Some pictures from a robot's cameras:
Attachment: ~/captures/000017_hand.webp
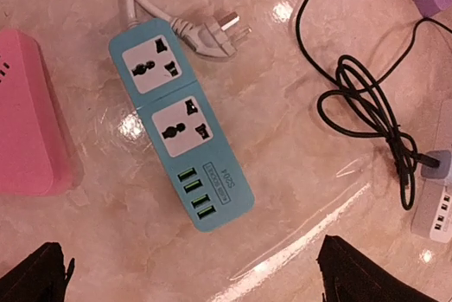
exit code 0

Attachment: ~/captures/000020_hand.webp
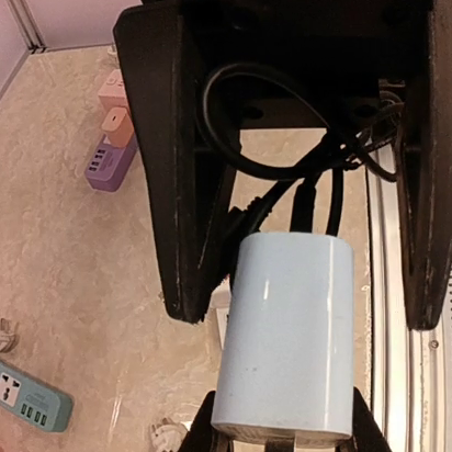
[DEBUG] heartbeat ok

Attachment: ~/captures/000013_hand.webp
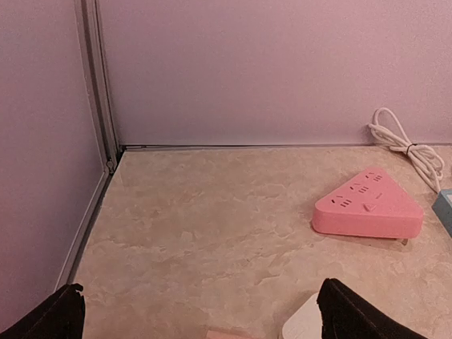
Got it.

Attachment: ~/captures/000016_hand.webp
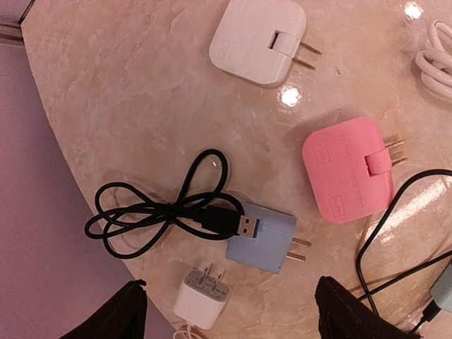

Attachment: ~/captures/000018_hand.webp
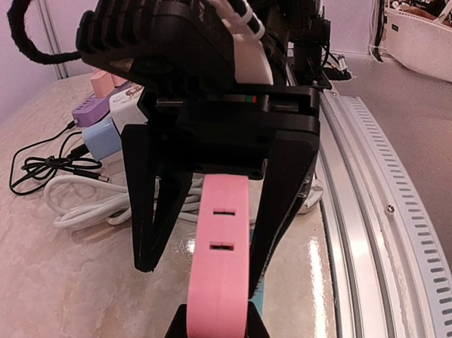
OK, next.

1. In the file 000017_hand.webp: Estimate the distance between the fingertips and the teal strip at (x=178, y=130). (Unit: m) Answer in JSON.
{"value_m": 0.125}
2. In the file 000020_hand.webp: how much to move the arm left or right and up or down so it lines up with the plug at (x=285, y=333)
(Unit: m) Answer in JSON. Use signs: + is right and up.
{"right_m": 0.001, "up_m": 0.034}
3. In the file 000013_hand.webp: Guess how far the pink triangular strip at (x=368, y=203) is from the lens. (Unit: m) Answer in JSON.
{"value_m": 0.277}
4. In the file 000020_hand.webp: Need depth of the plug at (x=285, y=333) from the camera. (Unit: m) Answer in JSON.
{"value_m": 0.073}
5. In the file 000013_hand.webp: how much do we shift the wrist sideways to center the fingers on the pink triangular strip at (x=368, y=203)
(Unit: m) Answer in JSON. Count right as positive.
{"right_m": 0.193}
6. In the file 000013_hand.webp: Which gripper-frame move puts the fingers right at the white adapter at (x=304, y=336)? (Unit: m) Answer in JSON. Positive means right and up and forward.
{"right_m": 0.086, "up_m": -0.122, "forward_m": 0.043}
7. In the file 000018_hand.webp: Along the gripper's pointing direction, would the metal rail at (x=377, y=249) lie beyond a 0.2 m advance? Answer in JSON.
{"value": false}
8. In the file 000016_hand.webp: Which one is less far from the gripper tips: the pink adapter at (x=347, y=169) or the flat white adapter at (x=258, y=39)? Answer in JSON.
{"value": "pink adapter"}
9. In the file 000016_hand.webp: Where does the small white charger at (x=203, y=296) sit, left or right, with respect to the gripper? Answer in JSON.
{"value": "left"}
